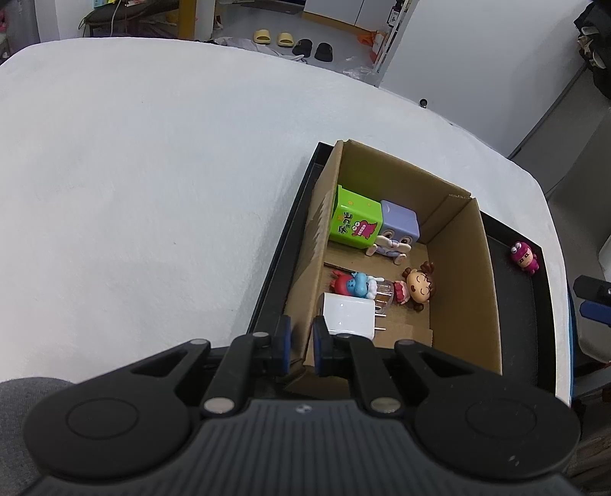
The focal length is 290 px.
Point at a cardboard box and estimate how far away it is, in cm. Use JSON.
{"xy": [459, 321], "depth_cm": 21.9}
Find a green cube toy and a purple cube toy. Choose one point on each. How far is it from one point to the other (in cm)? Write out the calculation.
Green cube toy: at (357, 216), depth ≈ 24.2 cm
Purple cube toy: at (400, 231), depth ≈ 25.3 cm
Gap in the image plane ≈ 4.4 cm
Depth gap = 25.3 - 24.2 = 1.1 cm
Straight-line distance = sqrt(gap in the image plane^2 + depth gap^2) = sqrt(4.4^2 + 1.1^2) = 4.5 cm
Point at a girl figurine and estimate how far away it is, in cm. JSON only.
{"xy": [522, 255], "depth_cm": 33.0}
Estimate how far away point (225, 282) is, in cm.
24.6
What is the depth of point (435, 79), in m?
1.11
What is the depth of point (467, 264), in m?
0.23
